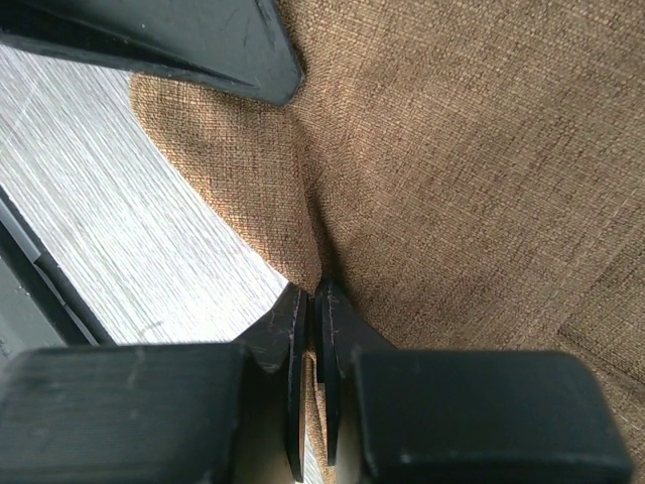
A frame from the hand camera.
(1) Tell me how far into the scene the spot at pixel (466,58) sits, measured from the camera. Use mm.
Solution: About 105 millimetres from the camera.
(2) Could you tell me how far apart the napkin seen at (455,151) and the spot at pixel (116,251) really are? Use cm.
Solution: I'd say 16.8 centimetres.
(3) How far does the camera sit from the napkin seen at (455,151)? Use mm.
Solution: 113 millimetres, roughly.
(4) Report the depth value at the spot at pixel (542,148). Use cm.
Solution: 10.6 centimetres.
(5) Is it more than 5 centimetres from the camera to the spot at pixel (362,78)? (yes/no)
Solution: Yes
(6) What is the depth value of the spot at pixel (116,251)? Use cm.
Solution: About 19.7 centimetres.
